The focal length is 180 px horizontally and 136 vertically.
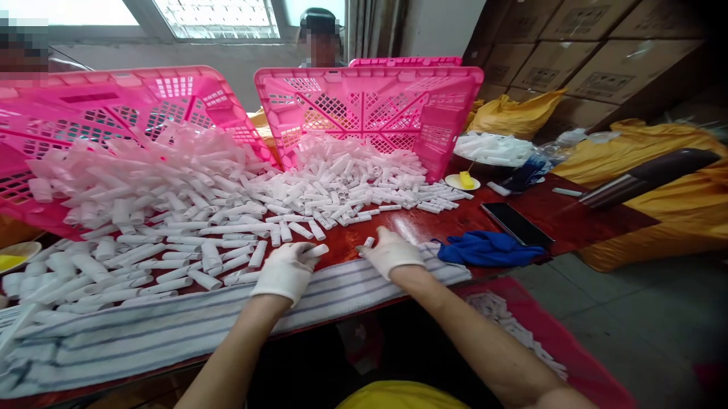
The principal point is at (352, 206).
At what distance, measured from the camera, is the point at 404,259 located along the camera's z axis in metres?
0.289

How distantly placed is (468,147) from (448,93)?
0.223 meters

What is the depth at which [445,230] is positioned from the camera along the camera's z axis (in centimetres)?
43.5

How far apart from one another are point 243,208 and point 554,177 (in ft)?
3.333

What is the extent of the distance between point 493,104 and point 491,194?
1.297m

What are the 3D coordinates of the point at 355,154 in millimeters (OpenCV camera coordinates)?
(11, -223, 579)

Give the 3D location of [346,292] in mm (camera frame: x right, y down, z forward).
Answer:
(-11, 206, 320)

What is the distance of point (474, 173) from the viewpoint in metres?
0.602

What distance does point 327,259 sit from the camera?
1.278ft

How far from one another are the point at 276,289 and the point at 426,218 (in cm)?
39.0

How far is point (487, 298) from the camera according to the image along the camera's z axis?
2.921 ft

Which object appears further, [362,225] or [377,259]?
[362,225]

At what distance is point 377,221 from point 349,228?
2.99 inches

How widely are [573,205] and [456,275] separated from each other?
53.6cm

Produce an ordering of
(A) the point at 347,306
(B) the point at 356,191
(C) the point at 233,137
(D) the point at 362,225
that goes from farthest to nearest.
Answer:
(C) the point at 233,137 > (B) the point at 356,191 > (D) the point at 362,225 > (A) the point at 347,306

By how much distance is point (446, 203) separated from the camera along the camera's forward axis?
1.641 feet

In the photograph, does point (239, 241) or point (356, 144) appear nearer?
point (239, 241)

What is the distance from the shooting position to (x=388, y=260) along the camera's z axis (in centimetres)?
29.1

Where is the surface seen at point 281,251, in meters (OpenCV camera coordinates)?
(-0.118, 0.101, 0.299)

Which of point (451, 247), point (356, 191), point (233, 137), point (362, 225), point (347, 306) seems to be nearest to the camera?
point (347, 306)

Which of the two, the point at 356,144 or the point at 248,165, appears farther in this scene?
the point at 356,144

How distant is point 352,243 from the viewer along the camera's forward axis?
412 mm

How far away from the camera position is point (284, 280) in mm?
252
